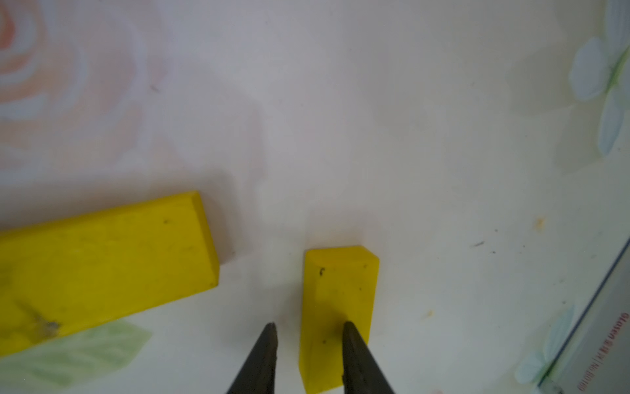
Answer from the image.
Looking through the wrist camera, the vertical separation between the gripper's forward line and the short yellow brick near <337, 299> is 0.015m up.
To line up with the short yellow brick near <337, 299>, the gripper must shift right.
